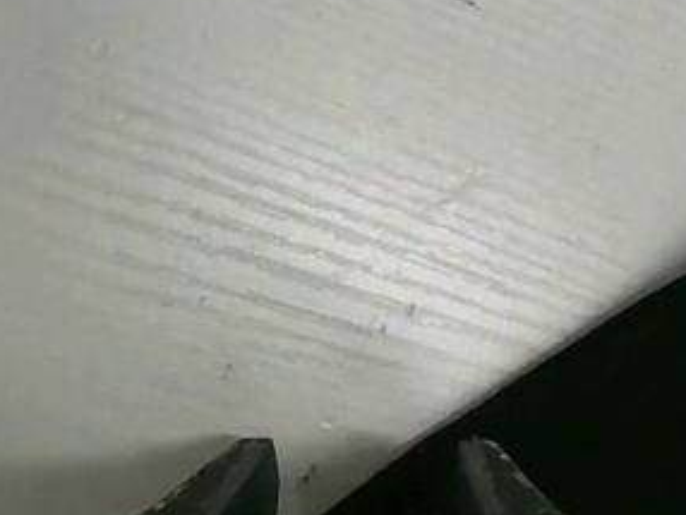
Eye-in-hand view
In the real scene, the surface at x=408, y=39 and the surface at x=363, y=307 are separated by 4.6 cm, point to point.
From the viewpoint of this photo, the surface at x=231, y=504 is 11.8 cm away.
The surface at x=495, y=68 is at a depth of 16.8 cm.
